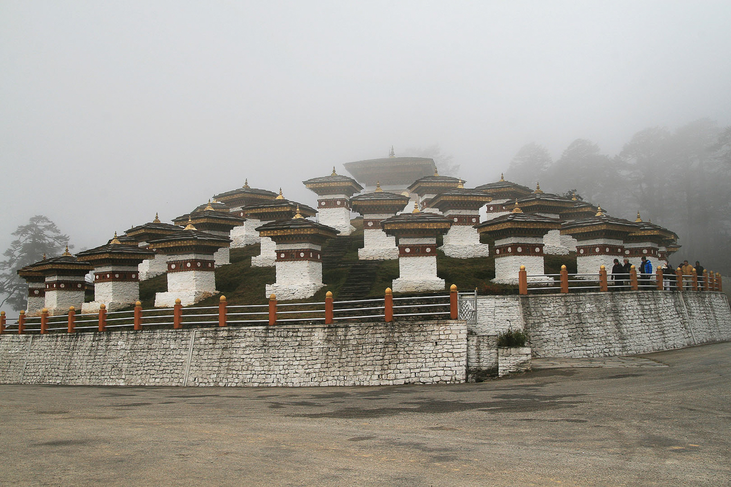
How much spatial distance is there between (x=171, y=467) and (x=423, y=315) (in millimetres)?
11308

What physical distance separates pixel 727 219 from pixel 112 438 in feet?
229

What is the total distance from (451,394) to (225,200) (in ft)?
92.7

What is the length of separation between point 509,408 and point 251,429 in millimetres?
5157

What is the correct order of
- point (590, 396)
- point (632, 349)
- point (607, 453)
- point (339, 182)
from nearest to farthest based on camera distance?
point (607, 453) < point (590, 396) < point (632, 349) < point (339, 182)

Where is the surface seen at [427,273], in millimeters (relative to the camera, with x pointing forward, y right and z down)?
(23484, 2698, 1281)

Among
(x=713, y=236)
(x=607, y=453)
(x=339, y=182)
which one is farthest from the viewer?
(x=713, y=236)

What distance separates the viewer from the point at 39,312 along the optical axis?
99.9 ft

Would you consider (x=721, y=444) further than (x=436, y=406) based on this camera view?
No

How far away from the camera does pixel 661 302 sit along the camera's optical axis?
2236 cm

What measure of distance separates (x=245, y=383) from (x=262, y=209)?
14.4 m

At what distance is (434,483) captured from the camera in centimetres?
630

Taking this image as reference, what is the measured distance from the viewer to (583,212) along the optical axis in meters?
32.6

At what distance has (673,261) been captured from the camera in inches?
2325

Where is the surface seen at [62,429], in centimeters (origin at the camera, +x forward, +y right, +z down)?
(942, -527, 323)

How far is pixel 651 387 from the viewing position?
1239 centimetres

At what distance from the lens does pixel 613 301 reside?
20.6 metres

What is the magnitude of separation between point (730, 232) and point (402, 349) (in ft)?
195

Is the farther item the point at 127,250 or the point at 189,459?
the point at 127,250

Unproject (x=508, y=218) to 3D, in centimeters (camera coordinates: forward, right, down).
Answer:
(2350, 620, -108)

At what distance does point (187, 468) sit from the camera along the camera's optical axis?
686 cm

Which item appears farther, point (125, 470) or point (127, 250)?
point (127, 250)

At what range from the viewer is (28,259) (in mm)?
62469
